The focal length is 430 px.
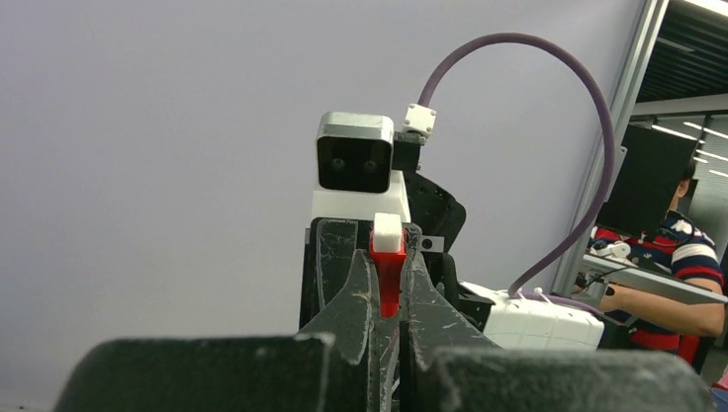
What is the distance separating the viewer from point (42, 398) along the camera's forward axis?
0.108ft

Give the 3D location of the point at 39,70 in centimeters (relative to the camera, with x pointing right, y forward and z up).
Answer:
(-46.0, 63.1, 19.3)

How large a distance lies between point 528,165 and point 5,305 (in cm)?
85.2

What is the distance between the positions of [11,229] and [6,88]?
207 mm

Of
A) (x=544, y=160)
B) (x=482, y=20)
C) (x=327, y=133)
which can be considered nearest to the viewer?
(x=327, y=133)

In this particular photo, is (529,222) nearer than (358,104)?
No

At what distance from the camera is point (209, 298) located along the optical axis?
70.5 cm

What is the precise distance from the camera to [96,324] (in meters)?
0.702

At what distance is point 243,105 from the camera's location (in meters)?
0.651

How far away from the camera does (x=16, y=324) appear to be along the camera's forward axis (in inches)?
27.37

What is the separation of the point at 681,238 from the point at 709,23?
8.078 feet

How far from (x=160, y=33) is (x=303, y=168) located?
0.278m

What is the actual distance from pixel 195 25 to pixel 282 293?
0.427 meters

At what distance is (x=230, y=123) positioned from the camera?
65.6cm

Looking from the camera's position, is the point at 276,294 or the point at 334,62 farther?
the point at 276,294

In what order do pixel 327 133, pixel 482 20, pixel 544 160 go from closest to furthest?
1. pixel 327 133
2. pixel 482 20
3. pixel 544 160

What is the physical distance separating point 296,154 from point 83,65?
0.323m

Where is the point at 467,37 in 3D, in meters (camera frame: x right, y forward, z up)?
(0.160, 0.646, 0.261)

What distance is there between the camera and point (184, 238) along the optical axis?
0.685 metres

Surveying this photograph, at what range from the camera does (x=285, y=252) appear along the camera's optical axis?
69.7cm

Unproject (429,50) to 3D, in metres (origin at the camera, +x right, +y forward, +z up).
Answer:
(0.101, 0.648, 0.238)

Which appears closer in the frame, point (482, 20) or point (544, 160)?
point (482, 20)

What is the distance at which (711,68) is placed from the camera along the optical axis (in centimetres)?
327.7
